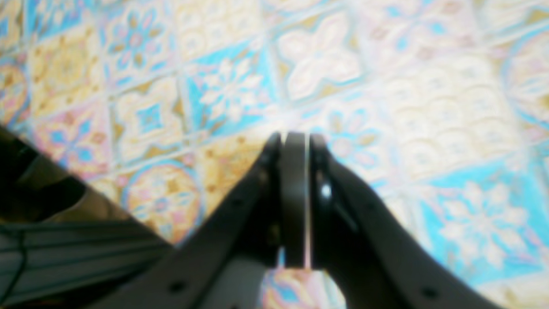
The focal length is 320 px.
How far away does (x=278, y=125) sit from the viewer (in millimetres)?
290

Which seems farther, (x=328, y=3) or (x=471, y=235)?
(x=328, y=3)

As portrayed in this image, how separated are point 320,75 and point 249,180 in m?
0.214

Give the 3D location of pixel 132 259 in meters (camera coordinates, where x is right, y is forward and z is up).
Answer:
(-0.201, 0.458, -0.150)

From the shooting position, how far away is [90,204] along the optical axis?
1.143 metres

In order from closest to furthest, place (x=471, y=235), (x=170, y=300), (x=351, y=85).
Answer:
(x=170, y=300), (x=471, y=235), (x=351, y=85)

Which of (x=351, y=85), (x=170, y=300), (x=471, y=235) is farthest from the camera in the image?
(x=351, y=85)

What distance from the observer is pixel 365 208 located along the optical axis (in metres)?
0.080

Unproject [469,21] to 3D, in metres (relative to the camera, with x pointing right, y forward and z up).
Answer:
(0.164, 0.260, 0.112)

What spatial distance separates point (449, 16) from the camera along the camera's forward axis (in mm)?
265

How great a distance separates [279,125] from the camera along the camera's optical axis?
0.290m

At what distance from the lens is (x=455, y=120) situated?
24.8cm

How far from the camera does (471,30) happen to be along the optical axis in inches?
10.16

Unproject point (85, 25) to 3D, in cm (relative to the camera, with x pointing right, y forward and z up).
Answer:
(-20.5, 37.1, 14.0)

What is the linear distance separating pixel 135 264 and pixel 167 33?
322 mm

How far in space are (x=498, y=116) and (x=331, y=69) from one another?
0.467 ft

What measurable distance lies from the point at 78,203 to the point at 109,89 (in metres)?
0.992

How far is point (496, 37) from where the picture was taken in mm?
251

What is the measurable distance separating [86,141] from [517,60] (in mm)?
406

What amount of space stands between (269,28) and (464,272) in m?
0.272

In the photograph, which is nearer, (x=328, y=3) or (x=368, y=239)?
(x=368, y=239)

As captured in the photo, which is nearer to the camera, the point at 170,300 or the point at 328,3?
the point at 170,300

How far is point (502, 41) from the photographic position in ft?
0.819
